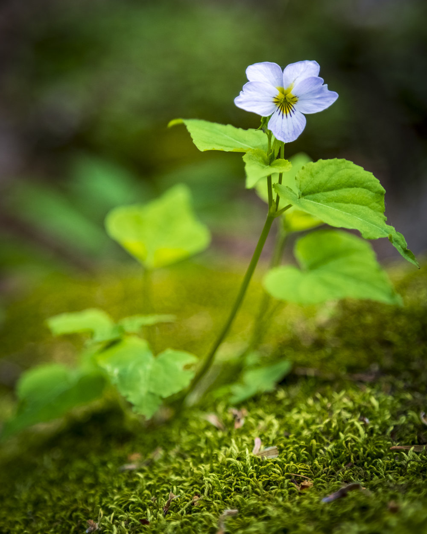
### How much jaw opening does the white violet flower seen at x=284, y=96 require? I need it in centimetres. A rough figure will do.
Something like 2 cm.

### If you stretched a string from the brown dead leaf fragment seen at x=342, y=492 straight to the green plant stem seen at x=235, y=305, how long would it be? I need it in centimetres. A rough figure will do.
About 5 cm, straight-line.

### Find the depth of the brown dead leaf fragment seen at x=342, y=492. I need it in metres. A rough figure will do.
The brown dead leaf fragment seen at x=342, y=492 sits about 0.09 m away.

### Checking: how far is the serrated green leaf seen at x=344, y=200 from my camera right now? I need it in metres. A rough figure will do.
Estimated at 0.10 m.

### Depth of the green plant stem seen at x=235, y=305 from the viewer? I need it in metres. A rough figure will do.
0.12 m or so.

